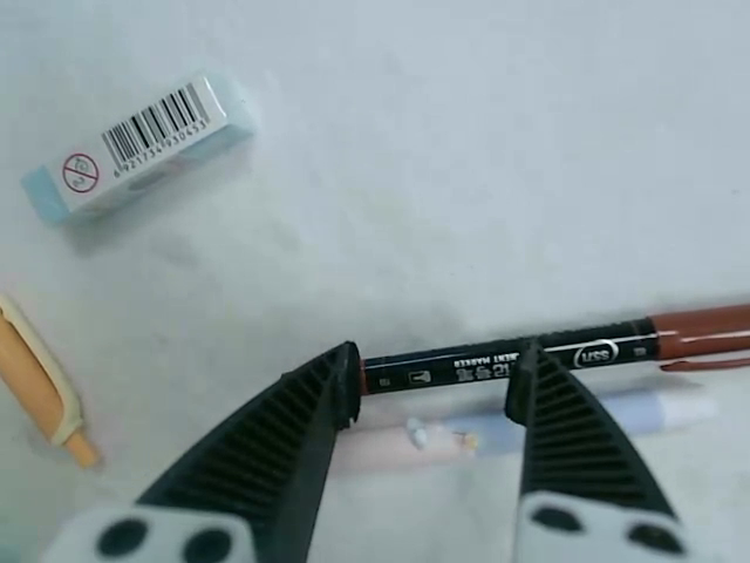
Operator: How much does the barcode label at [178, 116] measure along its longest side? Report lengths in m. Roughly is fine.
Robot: close to 0.03 m
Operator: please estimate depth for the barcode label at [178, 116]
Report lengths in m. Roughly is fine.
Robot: It's about 0.13 m away.
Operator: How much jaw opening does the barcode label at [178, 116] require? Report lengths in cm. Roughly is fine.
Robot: I'd say 1 cm.
